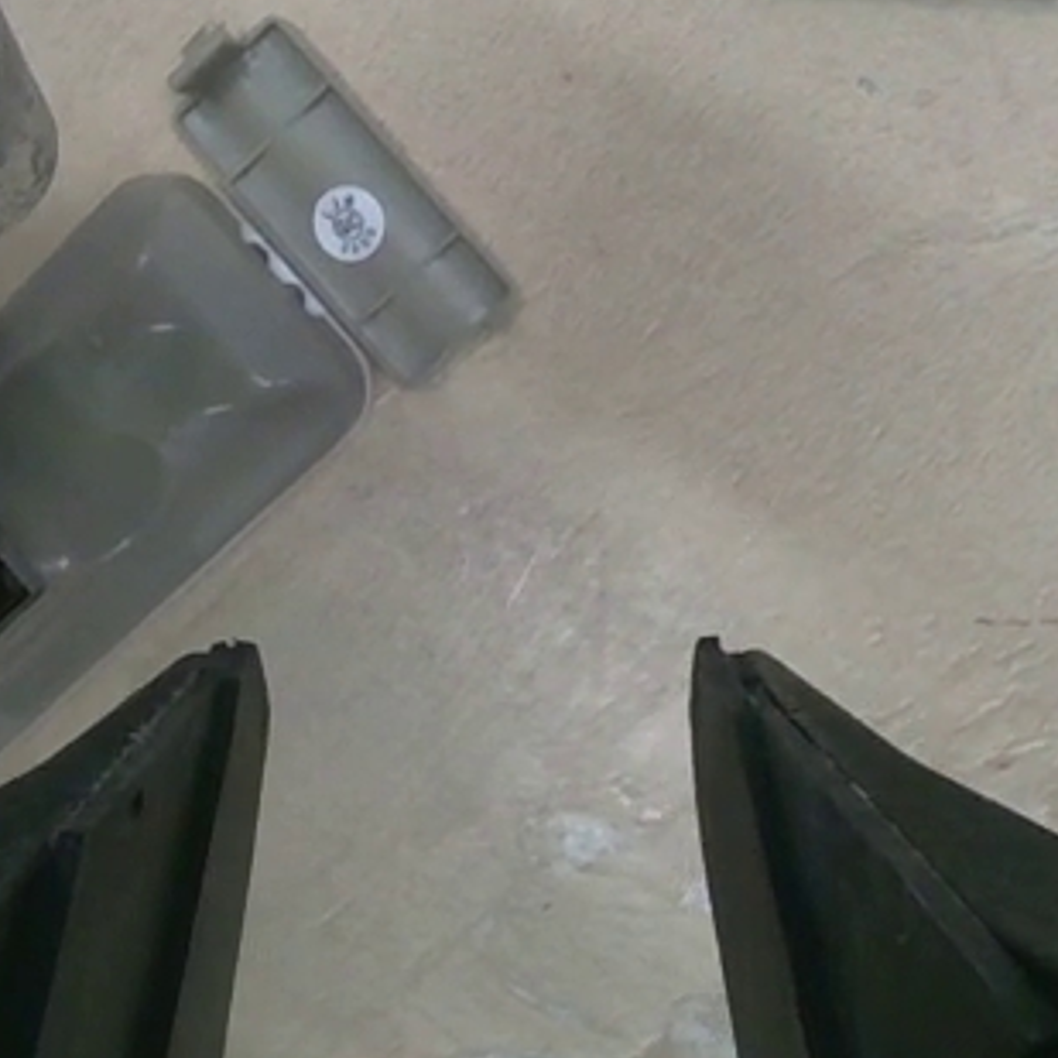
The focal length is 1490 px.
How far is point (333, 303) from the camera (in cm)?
22.9
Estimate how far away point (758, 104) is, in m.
0.21
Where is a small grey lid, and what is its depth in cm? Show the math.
Location: (333, 193)
Endpoints: (196, 35), (464, 351)
Span in pixels = sqrt((464 - 196)^2 + (351 - 35)^2) = 414 px
Actual span ≈ 6.2 cm
Distance = focal length * actual span / span in pixels = 1490 * 6.2 / 414 = 22.3 cm
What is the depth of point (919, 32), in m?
0.20
